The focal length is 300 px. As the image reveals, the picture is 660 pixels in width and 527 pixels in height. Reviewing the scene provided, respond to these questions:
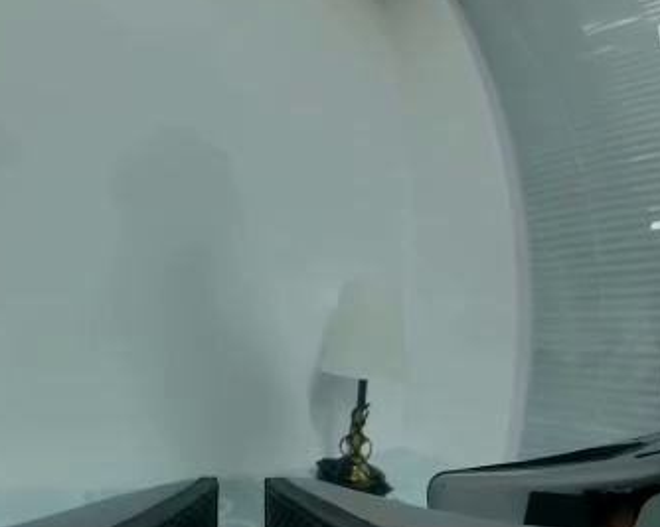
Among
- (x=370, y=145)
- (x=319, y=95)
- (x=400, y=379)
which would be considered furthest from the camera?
(x=370, y=145)

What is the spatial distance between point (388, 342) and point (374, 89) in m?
0.771

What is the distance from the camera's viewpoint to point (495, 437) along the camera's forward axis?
1.948ft

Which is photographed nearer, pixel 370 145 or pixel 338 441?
pixel 338 441

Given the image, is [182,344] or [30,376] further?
[182,344]

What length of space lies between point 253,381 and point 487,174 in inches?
29.32

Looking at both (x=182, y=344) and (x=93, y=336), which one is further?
(x=182, y=344)

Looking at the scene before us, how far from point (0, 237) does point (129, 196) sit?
19.3 cm

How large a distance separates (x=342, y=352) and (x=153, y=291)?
321 mm

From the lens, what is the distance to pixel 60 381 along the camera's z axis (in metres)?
0.259

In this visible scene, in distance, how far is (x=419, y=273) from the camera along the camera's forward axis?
0.839 metres

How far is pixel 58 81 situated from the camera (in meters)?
0.328

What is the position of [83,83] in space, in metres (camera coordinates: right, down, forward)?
(-0.357, -0.320, 0.357)

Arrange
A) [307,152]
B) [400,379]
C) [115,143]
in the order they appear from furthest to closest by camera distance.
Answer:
1. [307,152]
2. [400,379]
3. [115,143]

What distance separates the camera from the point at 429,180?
2.912 feet

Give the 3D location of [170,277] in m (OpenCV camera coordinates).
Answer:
(-0.233, 0.013, 0.403)

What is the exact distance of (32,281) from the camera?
262 millimetres

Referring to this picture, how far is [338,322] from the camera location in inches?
20.84

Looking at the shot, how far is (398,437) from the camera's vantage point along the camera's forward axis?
0.724m

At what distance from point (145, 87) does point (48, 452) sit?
1.974ft

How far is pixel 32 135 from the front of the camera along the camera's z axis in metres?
0.291

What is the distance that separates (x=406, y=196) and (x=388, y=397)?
0.544 metres

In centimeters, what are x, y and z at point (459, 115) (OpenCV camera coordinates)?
(37.8, -42.2, 86.4)
